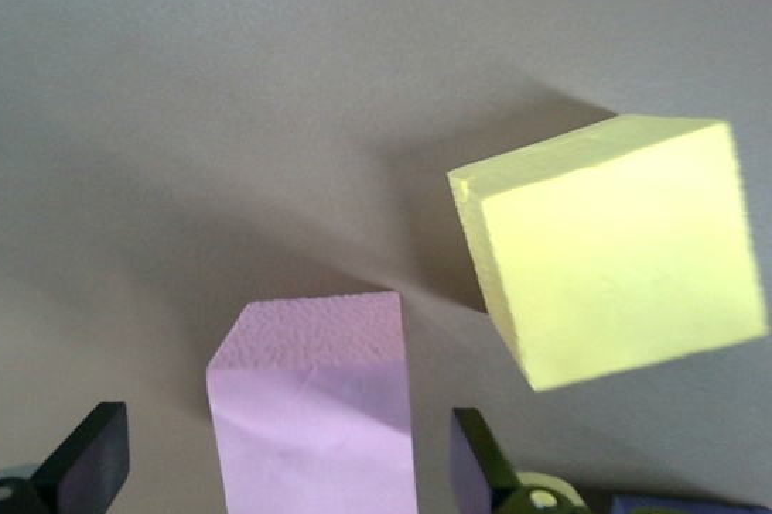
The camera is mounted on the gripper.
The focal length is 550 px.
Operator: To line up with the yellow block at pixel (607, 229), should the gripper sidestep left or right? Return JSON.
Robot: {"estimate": "right"}
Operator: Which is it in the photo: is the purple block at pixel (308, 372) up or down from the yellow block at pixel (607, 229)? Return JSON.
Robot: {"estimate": "down"}
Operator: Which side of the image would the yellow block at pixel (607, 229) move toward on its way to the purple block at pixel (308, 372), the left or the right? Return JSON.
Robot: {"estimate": "left"}
